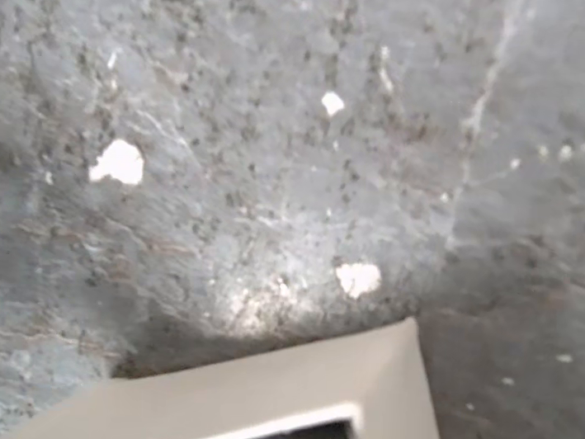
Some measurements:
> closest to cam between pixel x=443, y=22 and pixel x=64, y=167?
pixel x=443, y=22
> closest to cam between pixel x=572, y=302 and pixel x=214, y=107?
pixel x=572, y=302
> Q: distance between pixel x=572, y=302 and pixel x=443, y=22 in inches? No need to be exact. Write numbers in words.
two inches
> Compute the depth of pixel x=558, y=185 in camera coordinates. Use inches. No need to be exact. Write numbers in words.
three inches
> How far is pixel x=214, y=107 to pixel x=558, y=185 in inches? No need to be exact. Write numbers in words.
two inches
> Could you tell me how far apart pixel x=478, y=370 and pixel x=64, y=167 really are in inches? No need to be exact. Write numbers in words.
three inches
